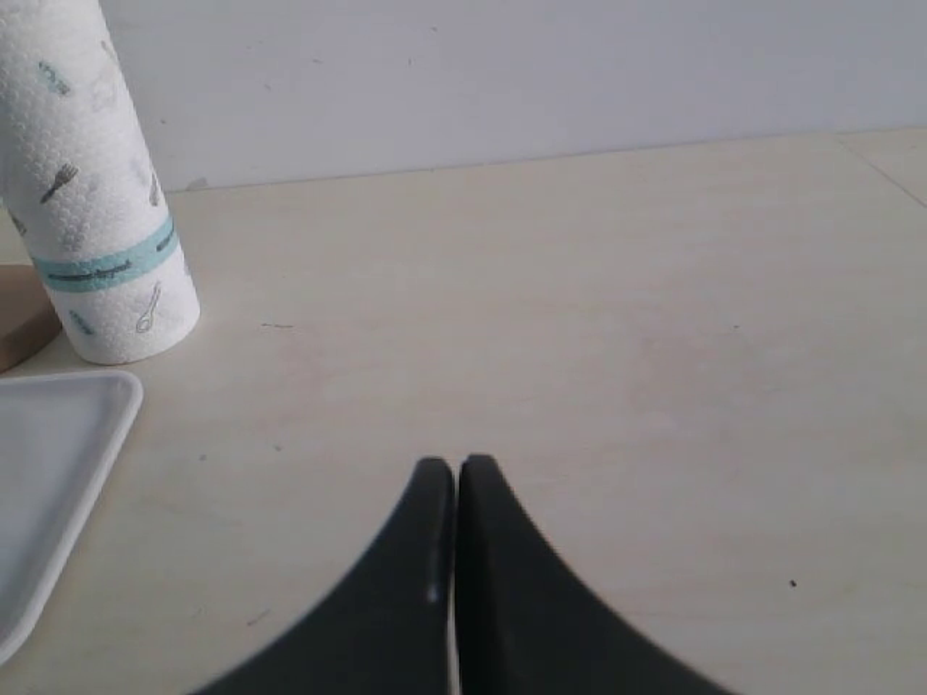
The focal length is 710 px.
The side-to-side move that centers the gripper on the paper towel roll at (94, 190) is 20cm left.
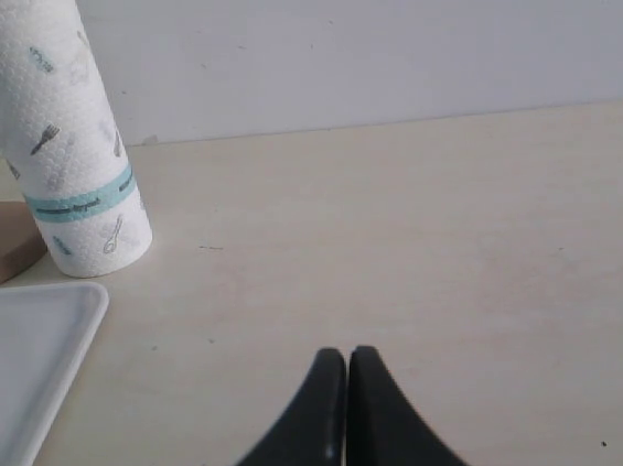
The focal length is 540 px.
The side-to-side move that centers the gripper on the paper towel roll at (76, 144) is 19cm left.
